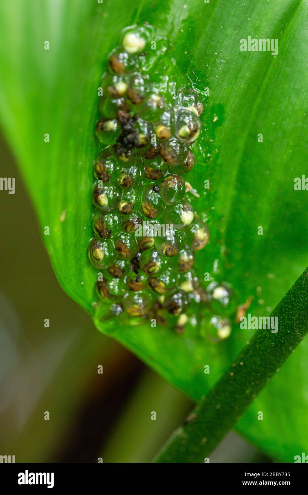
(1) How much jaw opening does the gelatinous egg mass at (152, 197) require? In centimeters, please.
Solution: To fit around the gelatinous egg mass at (152, 197), the fingers should spread 1.6 cm.
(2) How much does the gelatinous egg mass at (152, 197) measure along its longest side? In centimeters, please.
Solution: At full length, the gelatinous egg mass at (152, 197) measures close to 4.6 cm.
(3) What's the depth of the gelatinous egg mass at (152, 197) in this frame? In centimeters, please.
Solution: The gelatinous egg mass at (152, 197) lies at roughly 9.7 cm from the camera.
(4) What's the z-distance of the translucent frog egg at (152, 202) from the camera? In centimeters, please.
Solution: The camera is separated from the translucent frog egg at (152, 202) by 9.7 cm.
